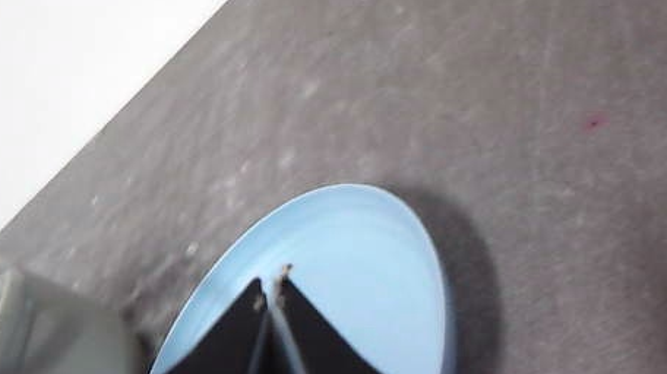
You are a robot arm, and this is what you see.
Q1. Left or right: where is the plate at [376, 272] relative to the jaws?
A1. Right.

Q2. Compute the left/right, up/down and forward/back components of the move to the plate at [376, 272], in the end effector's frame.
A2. Right: 49 millimeters, down: 82 millimeters, forward: 150 millimeters.

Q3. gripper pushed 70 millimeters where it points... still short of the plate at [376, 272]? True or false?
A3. True.

